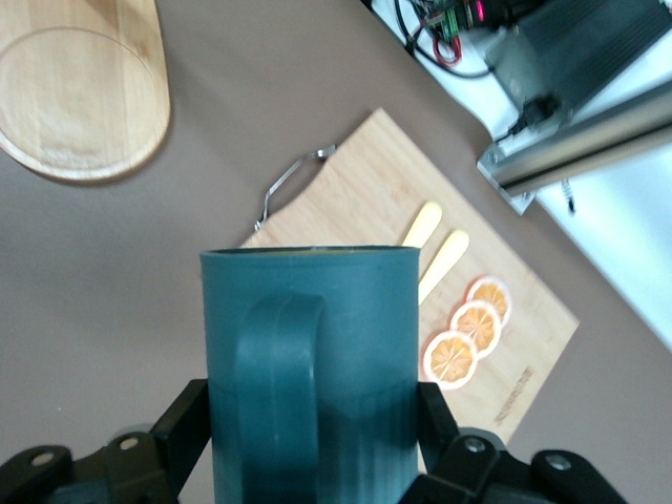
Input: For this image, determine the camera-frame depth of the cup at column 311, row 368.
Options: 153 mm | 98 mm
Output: 98 mm
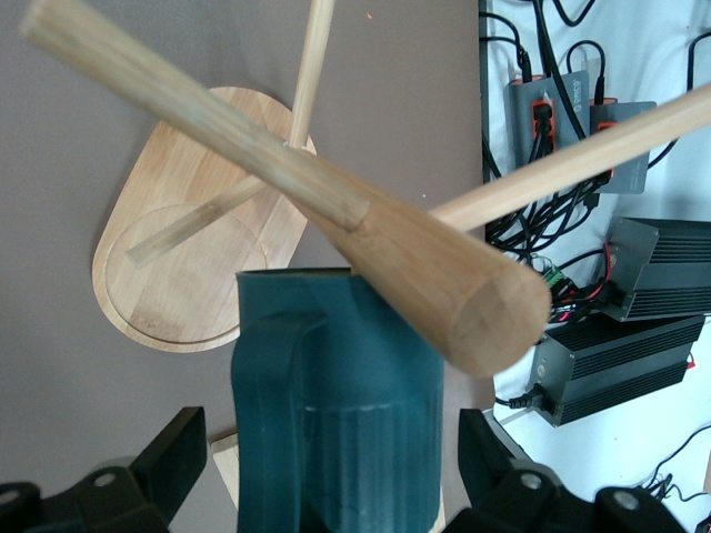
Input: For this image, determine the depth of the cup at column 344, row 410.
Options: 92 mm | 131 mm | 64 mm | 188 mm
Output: 131 mm
